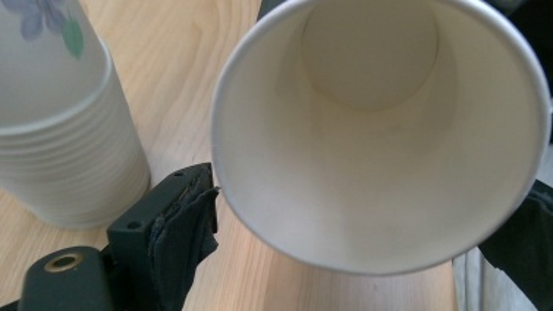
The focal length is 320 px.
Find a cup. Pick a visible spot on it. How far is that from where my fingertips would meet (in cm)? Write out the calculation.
Where the fingertips would meet: pixel (339, 181), depth ≈ 11.2 cm
Cup: pixel (382, 132), depth ≈ 11.8 cm
Forward = object depth - fingertip depth = 11.8 - 11.2 = 0.6 cm
Right of the fingertips ≈ 1.6 cm
Down from the fingertips ≈ -1.8 cm
Total distance = sqrt(forward^2 + right^2 + down^2) = sqrt(0.6^2 + 1.6^2 + (-1.8)^2) = 2.5 cm
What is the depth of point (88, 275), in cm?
6.1
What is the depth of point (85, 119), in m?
0.14
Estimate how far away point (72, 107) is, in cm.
13.0
